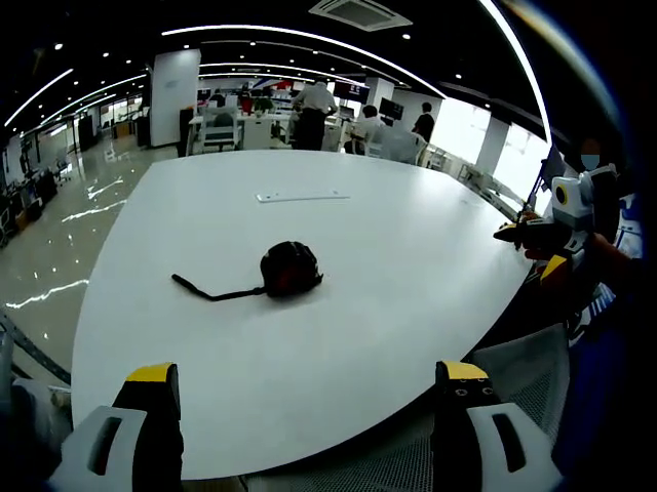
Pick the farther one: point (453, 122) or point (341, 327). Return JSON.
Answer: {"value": "point (453, 122)"}
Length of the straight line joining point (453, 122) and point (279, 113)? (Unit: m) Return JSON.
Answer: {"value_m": 4.567}
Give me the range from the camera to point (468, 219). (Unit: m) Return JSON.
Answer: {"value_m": 0.828}
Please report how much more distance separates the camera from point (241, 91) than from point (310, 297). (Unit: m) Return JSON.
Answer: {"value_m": 4.060}
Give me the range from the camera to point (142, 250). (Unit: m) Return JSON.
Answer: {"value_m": 0.358}
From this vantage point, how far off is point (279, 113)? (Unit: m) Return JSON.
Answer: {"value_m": 3.338}
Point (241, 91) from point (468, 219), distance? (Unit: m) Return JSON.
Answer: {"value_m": 6.314}
